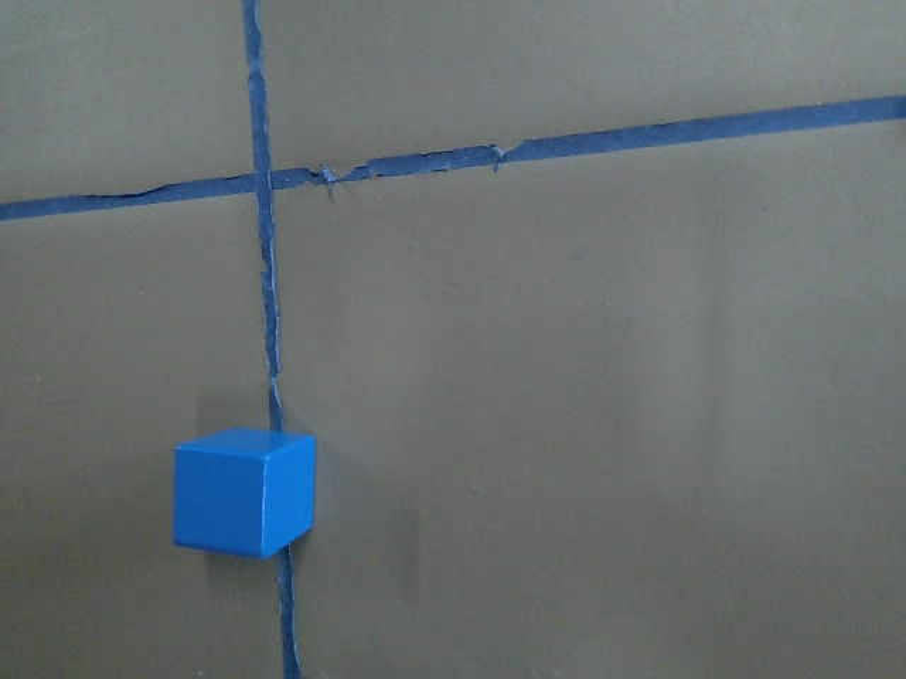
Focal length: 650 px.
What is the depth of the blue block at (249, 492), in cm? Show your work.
True span ≈ 6.6 cm
Opposite edges: (174, 490), (312, 495)
Apparent span = √((312 - 174)² + (495 - 490)²) = 138 px
Depth = focal length × true span / apparent span = 650 × 6.6 / 138 = 31.1 cm
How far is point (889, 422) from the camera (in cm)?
28.1
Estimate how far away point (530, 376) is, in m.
0.317
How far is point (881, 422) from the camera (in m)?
0.282
